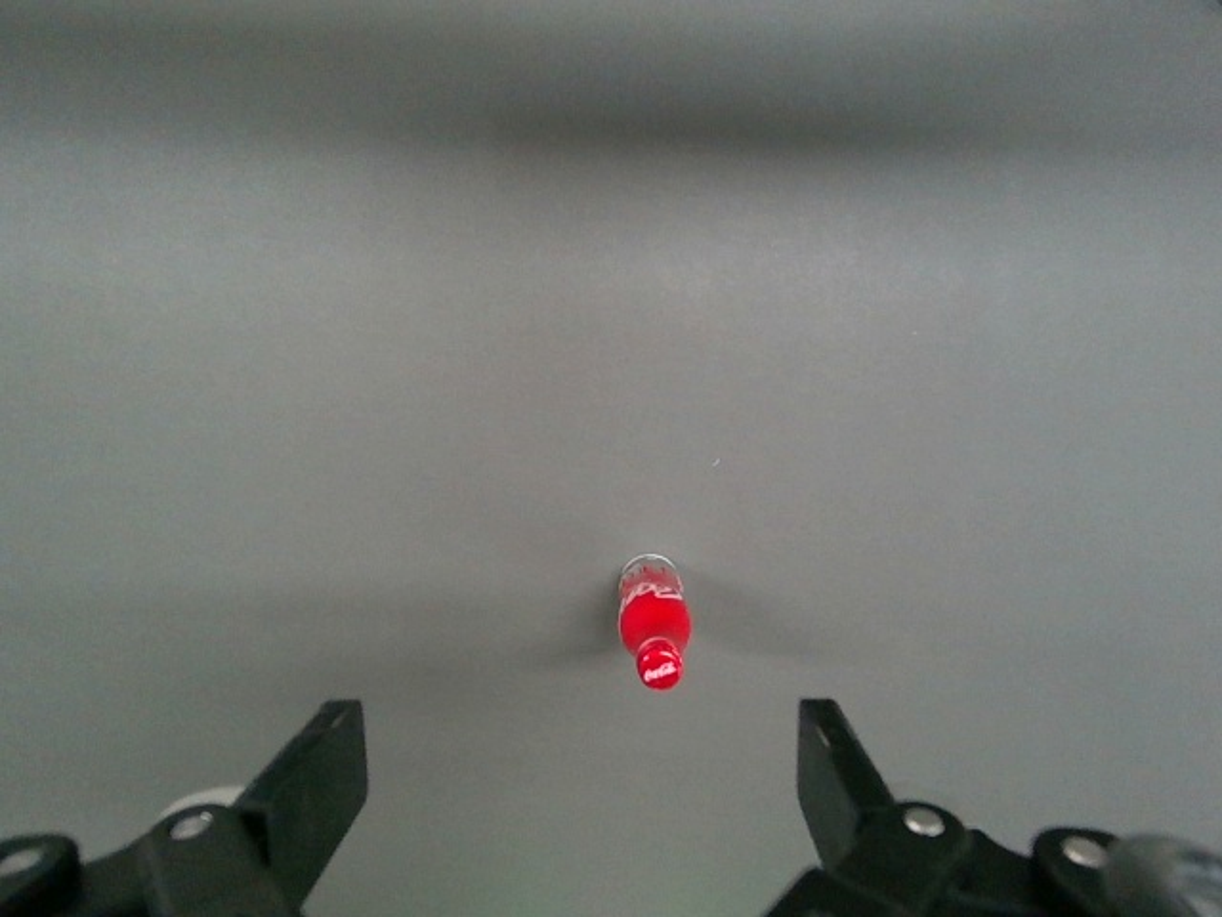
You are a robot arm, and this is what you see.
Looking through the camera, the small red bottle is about 53.6 cm away.
